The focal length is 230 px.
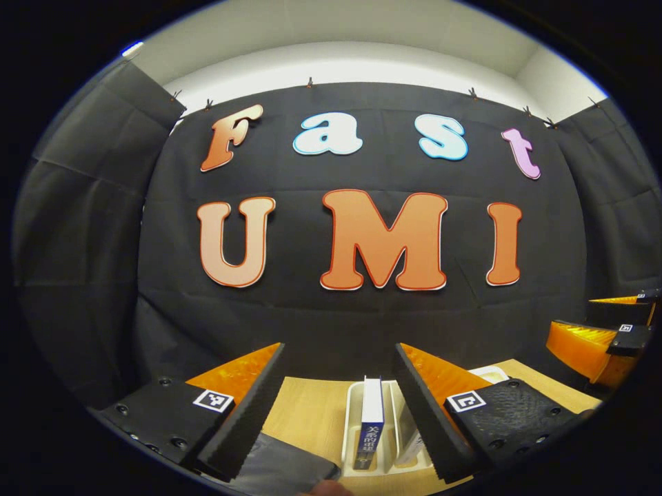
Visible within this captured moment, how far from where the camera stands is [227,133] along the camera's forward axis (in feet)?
2.42

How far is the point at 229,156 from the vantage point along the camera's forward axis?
0.72 meters

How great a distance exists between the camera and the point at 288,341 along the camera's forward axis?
654 millimetres

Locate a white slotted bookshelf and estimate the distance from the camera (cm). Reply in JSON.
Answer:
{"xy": [354, 403], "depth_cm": 35.8}

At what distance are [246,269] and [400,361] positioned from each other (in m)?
0.64

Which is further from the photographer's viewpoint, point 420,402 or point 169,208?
point 169,208

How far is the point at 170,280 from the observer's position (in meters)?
0.70

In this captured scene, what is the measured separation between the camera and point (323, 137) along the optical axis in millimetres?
706

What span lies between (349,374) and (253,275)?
0.50 metres

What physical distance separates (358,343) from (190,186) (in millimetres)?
917

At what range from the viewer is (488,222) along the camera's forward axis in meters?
0.57

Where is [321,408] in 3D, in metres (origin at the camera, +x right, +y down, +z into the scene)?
(-0.034, 0.524, 0.474)

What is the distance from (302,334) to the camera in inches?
25.62

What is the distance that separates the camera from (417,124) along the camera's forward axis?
66.3 cm

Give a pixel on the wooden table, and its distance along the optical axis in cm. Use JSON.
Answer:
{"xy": [312, 413], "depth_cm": 44.9}

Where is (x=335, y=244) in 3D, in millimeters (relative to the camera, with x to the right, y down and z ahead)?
(13, -11, 652)

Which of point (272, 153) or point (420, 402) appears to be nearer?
point (420, 402)

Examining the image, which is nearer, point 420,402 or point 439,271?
point 420,402

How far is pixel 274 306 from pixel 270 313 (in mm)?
31
